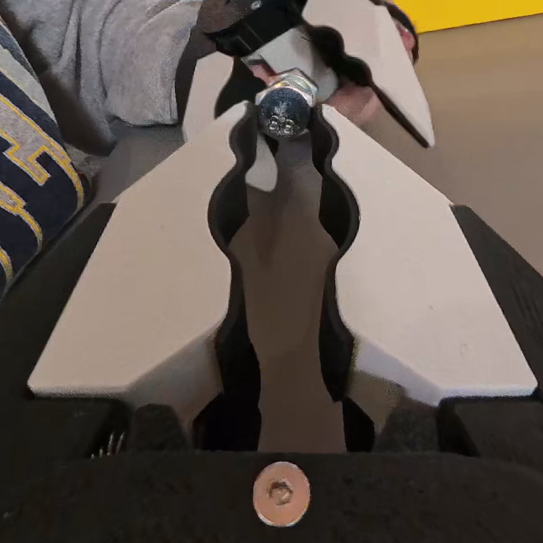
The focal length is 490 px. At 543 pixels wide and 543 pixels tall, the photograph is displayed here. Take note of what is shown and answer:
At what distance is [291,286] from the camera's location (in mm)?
228

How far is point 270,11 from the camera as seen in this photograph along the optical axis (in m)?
0.22

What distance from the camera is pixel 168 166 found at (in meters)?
0.10

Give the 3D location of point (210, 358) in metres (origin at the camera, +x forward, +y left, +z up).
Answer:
(0.075, 0.008, -0.011)

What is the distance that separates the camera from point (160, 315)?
0.08 m

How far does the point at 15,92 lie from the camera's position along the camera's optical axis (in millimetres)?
281

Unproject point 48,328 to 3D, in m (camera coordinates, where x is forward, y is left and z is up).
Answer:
(0.077, 0.032, -0.007)

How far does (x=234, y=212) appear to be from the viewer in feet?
0.35

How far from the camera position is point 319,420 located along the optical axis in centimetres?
18.5

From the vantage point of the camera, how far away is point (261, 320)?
219 millimetres

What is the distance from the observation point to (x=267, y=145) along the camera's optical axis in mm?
244
